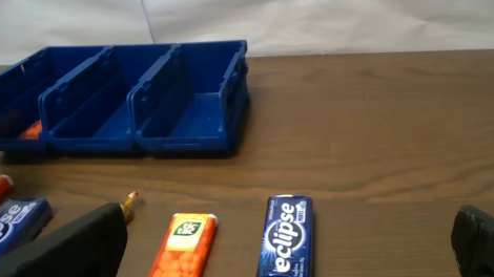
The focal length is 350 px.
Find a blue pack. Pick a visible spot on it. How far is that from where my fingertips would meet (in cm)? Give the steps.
Where the fingertips would meet: at (293, 205), depth ≈ 9.9 cm
Blue pack: at (286, 257), depth ≈ 24.6 cm
Ahead = object depth − fingertip depth = 24.6 − 9.9 = 14.7 cm
Right of the fingertips ≈ -0.4 cm
Down from the fingertips ≈ 8.3 cm
Distance = √(ahead² + right² + down²) = √(14.7² + (-0.4)² + 8.3²) = 16.9 cm
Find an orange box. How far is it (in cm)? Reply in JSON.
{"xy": [181, 258], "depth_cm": 26.0}
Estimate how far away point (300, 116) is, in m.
0.446
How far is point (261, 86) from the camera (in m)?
0.523
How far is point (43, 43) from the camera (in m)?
0.631
